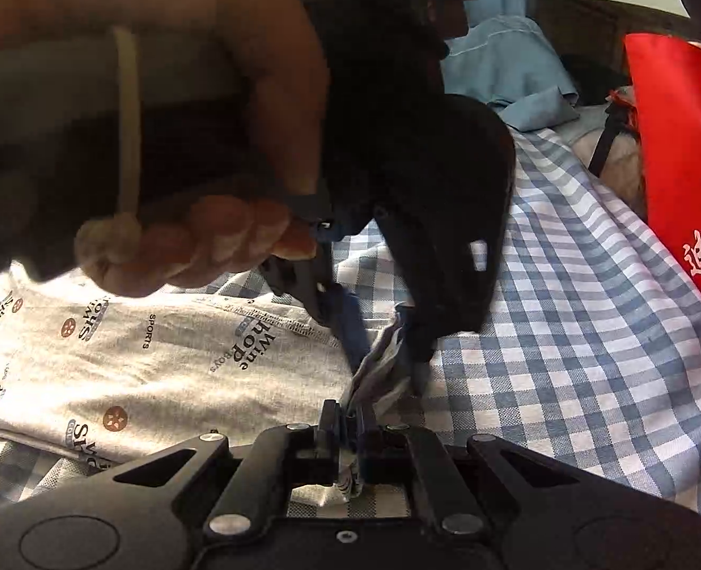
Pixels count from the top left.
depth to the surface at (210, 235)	8 cm
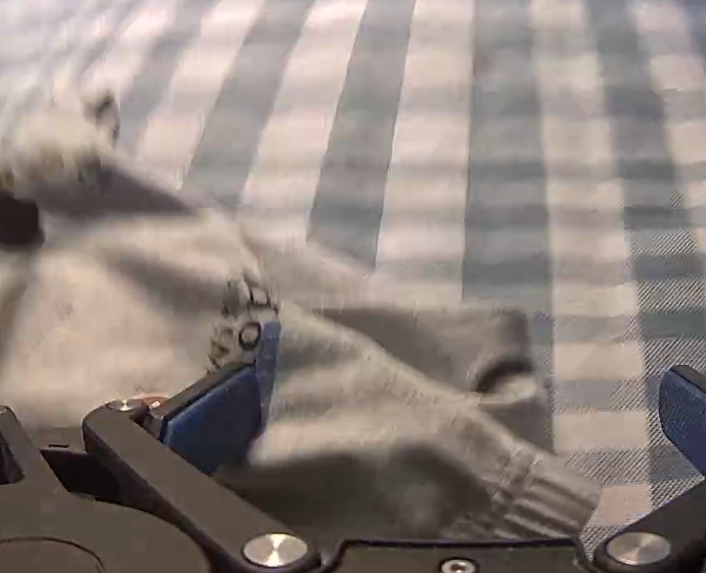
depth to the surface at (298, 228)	23 cm
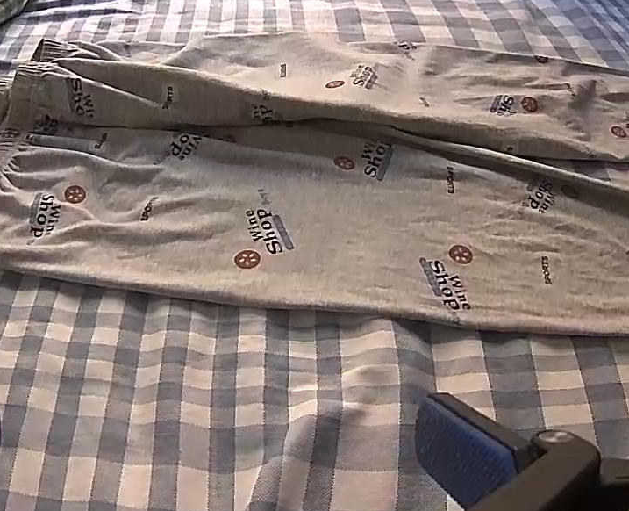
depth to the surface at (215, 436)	34 cm
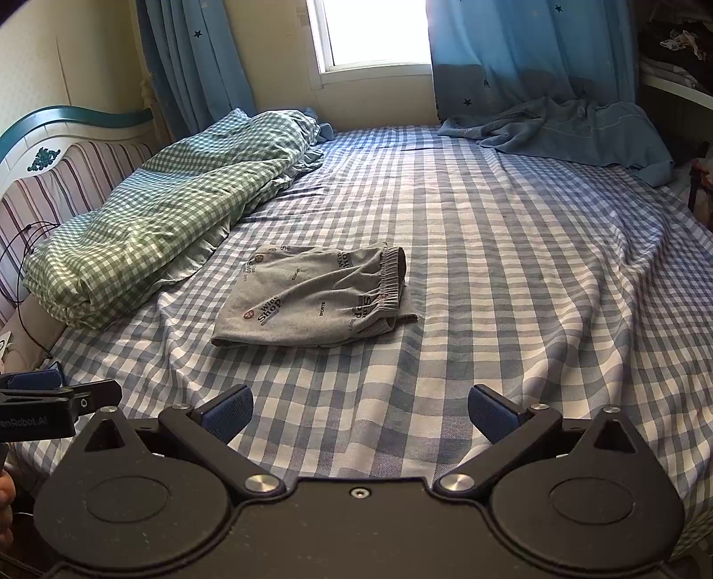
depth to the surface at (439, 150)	98 cm
